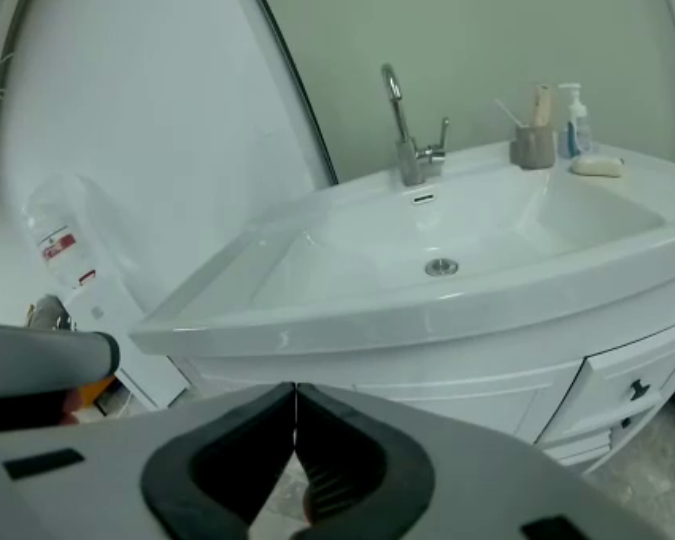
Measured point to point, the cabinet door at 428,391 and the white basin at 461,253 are 12.7 in apart.
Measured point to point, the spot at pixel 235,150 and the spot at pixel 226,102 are 5.6 in apart.
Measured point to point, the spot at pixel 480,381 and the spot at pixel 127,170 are 48.5 in apart.
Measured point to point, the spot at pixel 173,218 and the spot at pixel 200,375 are 27.3 in apart.
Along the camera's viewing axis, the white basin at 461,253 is 19.6 in out.
